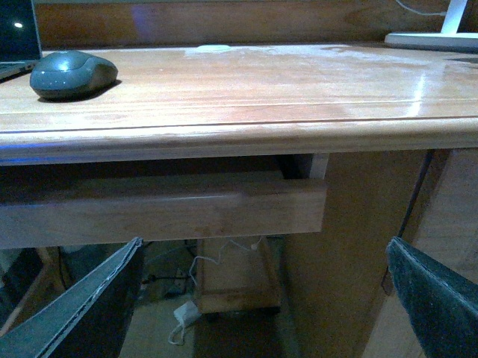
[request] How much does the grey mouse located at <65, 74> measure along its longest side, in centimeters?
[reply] 8.5 centimeters
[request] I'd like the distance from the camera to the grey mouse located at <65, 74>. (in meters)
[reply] 0.265 meters
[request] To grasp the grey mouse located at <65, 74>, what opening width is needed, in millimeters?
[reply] 46 millimeters
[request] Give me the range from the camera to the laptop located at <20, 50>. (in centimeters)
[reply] 41.3 centimeters
